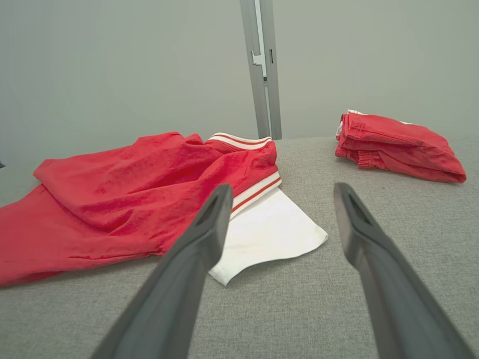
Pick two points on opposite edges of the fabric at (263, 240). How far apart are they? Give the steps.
Real span ~ 11.7 cm
Opposite edges: (213, 277), (303, 212)
Span in pixels = sqrt((303 - 213)**2 + (277 - 212)**2) = 111 px
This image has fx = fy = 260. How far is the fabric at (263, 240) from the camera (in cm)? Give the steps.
Distance from the camera = focal length * real span / span in pixels = 260 * 11.7 / 111 = 27.4 cm
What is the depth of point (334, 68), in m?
0.703
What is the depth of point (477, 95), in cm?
71.4
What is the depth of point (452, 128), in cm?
76.1
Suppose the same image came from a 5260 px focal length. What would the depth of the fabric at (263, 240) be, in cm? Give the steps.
Distance from the camera = focal length * real span / span in pixels = 5260 * 11.7 / 111 = 554.4 cm
